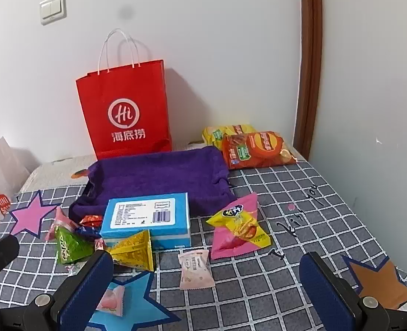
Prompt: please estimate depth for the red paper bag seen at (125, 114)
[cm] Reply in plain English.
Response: About 56.2 cm.

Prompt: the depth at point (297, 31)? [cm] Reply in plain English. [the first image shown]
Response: It's about 62.0 cm away.

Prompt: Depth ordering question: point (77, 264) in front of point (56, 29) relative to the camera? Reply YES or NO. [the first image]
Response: YES.

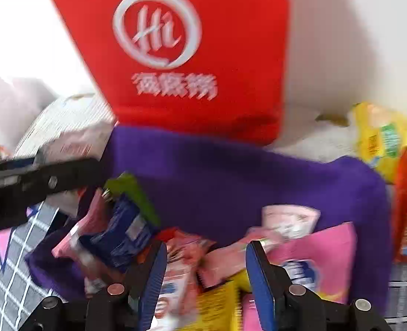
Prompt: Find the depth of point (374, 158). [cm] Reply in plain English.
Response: That's 19.9 cm.

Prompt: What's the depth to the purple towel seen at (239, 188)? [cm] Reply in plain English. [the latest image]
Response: It's roughly 23.3 cm from the lens.

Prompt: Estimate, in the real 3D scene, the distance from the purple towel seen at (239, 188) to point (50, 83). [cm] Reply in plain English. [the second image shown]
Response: It's about 50.0 cm.

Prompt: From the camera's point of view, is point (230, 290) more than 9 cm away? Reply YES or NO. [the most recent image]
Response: YES.

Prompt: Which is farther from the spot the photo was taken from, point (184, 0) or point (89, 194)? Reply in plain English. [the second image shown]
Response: Point (89, 194) is farther.

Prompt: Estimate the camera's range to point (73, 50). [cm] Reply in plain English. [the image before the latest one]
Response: 54.0 cm or so.

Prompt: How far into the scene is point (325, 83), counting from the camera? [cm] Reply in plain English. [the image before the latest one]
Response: Roughly 63.8 cm.

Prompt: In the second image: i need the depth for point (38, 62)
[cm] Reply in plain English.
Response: Approximately 37.9 cm.

